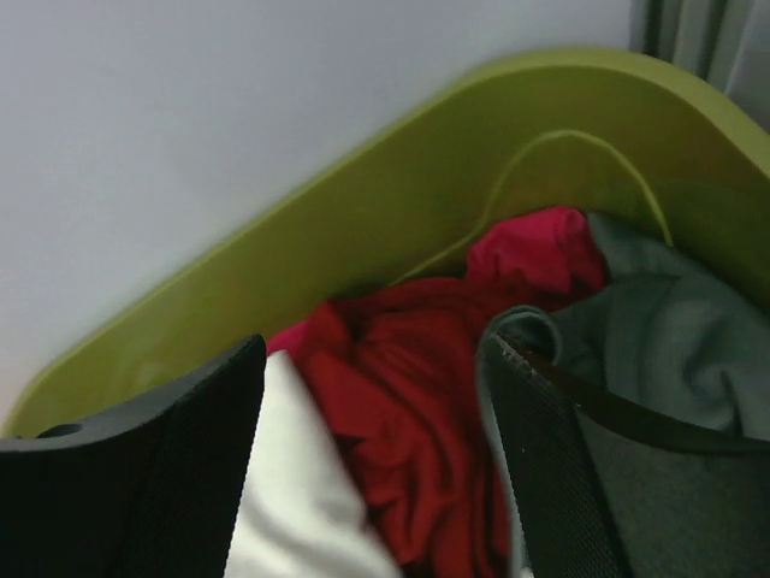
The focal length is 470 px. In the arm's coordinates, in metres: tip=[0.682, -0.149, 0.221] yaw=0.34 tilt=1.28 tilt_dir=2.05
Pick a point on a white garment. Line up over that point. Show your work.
White garment: at (301, 523)
Where the gripper would land: (438, 382)
Gap right in the image ≈ -0.066 m
Gap up in the image ≈ -0.057 m
Image right, in the arm's axes = (cos(yaw), sin(yaw)) = (cos(0.34), sin(0.34)) = (0.943, 0.333)
Image up, in the arm's axes = (-sin(yaw), cos(yaw)) = (-0.333, 0.943)
Move = gap right * image right + gap up * image up = -0.066 * (0.943, 0.333) + (-0.057) * (-0.333, 0.943) = (-0.043, -0.076) m
Target = tip + move = (0.682, -0.149) + (-0.043, -0.076) = (0.639, -0.225) m
Length of the move = sqrt((-0.043)^2 + (-0.076)^2) = 0.087 m
Already lined up (within 0.02 m)? 0.087 >= 0.02, so no
